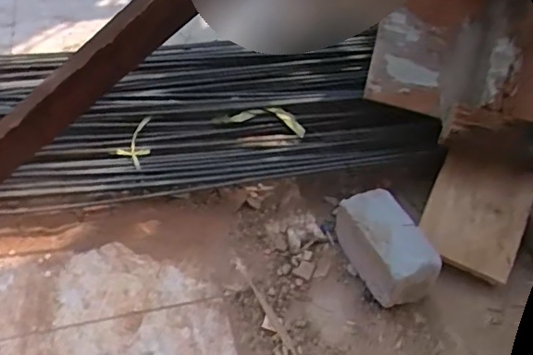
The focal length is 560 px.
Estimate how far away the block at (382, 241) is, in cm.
101.1
